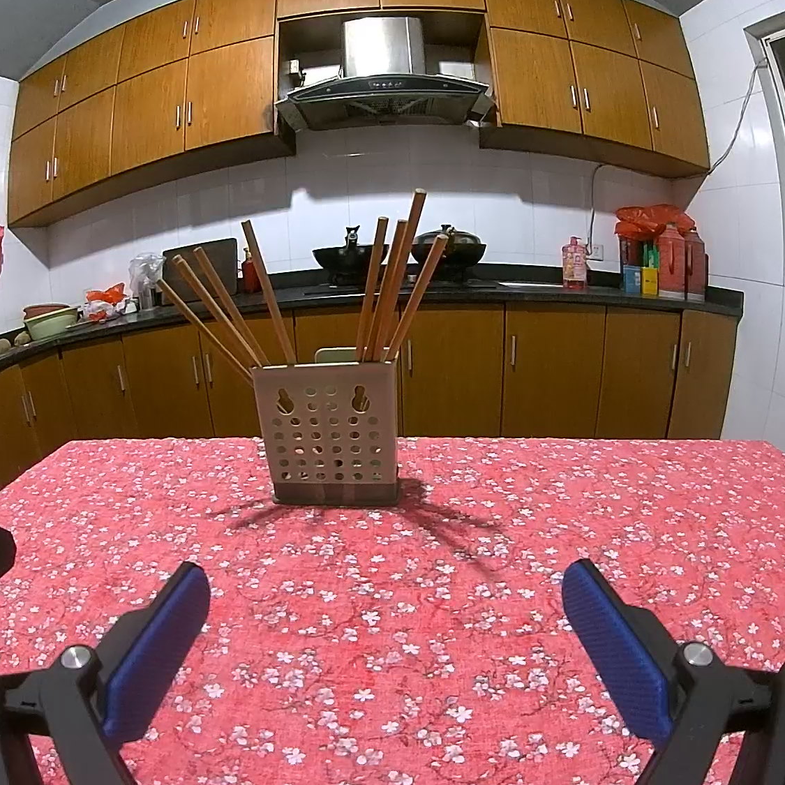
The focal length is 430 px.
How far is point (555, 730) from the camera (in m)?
0.19
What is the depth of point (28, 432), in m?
1.29
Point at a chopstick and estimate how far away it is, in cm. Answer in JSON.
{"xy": [390, 359], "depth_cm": 36.1}
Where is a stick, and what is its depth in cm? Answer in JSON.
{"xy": [274, 315], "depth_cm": 33.9}
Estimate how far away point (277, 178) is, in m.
1.74
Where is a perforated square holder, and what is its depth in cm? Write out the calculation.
Location: (328, 419)
Edges: (263, 435), (396, 433)
Size in pixels = sqrt((396 - 263)**2 + (435 - 433)**2) = 133 px
Physical size ~ 12.8 cm
Depth = focal length * physical size / size in pixels = 430 * 12.8 / 133 = 41.4 cm
